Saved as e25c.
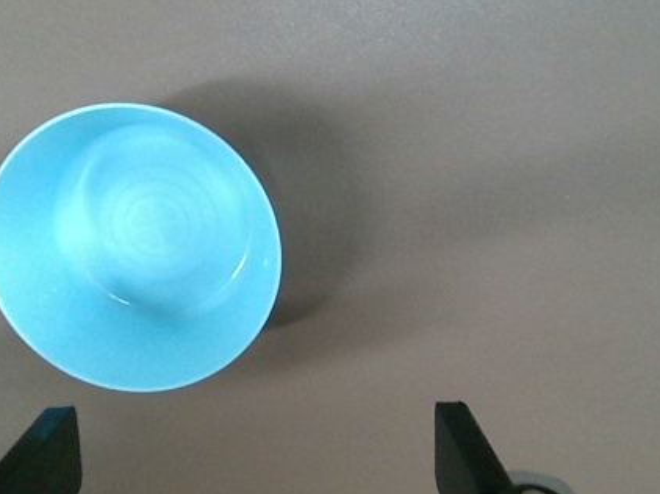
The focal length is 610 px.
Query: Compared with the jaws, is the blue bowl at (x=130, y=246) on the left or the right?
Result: left
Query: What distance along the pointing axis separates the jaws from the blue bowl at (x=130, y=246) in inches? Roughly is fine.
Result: 5
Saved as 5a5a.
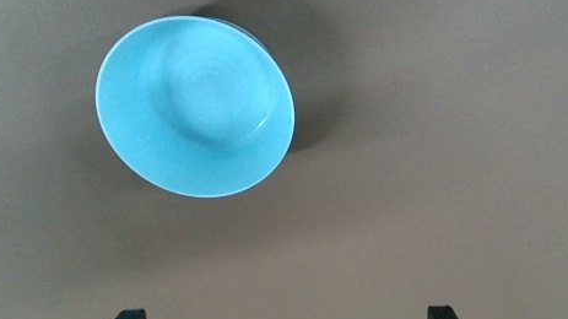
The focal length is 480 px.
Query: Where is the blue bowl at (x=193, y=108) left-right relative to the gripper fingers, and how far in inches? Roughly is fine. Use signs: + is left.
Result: 3
